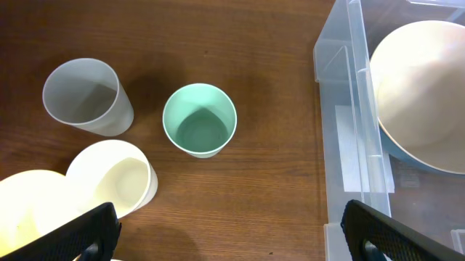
> Stitching this image onto the left end of a panorama, would the container at (418, 196) sit nearer the stitch line than the far edge? Answer in JSON.
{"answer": "yes"}
> Viewing the camera frame through a mirror by mistake, on which side of the gripper would the mint cup seem to be, left or right? Answer in JSON.
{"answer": "right"}
